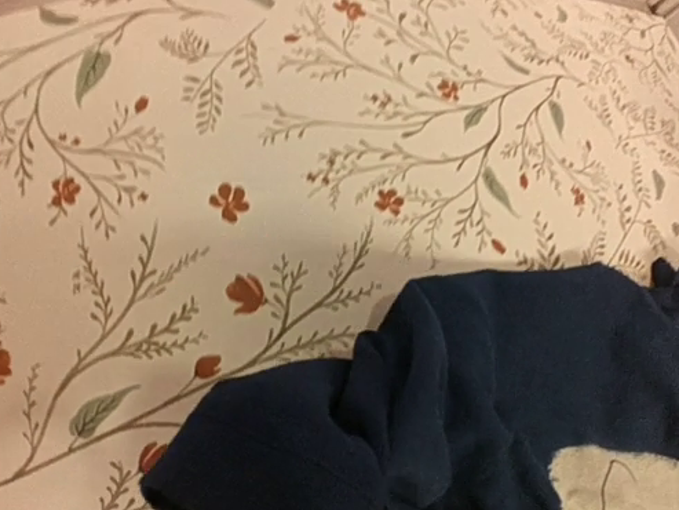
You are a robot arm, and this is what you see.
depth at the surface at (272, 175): 20.3 centimetres
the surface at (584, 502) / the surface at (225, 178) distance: 23.4 centimetres
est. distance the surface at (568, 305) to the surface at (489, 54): 17.1 centimetres
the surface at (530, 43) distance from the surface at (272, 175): 23.6 centimetres
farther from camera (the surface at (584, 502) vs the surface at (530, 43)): the surface at (530, 43)
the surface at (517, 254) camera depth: 23.7 centimetres
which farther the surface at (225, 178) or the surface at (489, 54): the surface at (489, 54)
